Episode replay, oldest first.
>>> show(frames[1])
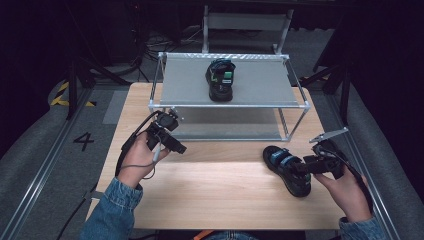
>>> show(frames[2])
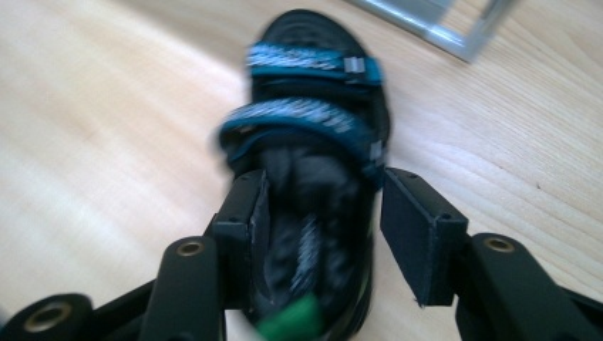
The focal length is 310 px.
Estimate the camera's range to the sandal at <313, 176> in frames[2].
4.5 in

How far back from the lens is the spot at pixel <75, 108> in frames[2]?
8.6 in

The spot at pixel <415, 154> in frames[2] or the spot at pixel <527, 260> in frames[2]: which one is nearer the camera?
The spot at pixel <527, 260> in frames[2]

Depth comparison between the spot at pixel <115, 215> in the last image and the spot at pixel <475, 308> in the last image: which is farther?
The spot at pixel <115, 215> in the last image

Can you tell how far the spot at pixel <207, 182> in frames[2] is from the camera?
8.0 in

